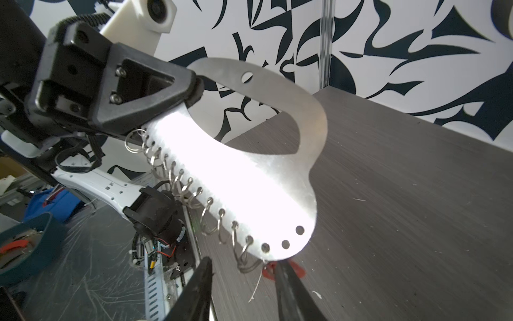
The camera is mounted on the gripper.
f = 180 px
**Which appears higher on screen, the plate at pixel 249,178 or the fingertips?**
the plate at pixel 249,178

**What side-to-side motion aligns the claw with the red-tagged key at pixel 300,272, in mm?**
25 mm right

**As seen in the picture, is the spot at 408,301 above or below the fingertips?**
below

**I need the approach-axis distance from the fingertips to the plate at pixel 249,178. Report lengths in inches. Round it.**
1 in

